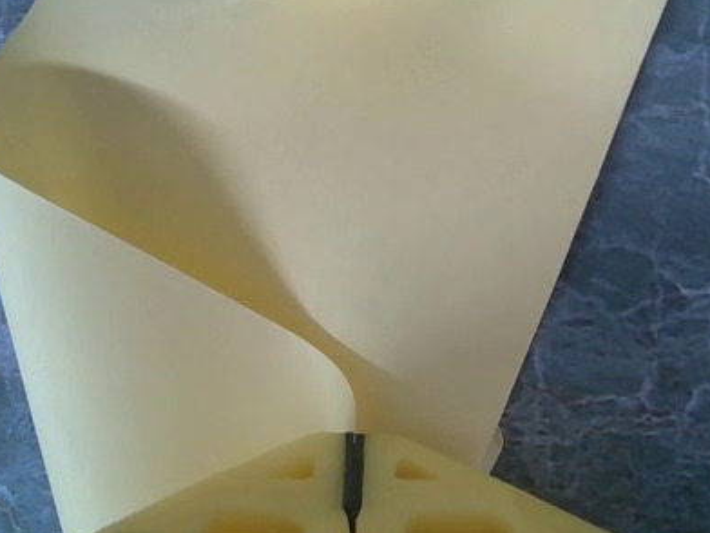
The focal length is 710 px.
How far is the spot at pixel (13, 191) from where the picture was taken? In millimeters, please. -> About 113 millimeters.
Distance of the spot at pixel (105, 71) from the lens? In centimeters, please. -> About 10.9 centimeters.
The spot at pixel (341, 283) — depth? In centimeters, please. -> About 9.8 centimeters.
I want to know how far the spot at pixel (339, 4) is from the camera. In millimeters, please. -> About 97 millimeters.
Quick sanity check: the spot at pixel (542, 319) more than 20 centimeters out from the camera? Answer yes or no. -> No.
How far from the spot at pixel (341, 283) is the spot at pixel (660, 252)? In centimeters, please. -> About 4.1 centimeters.
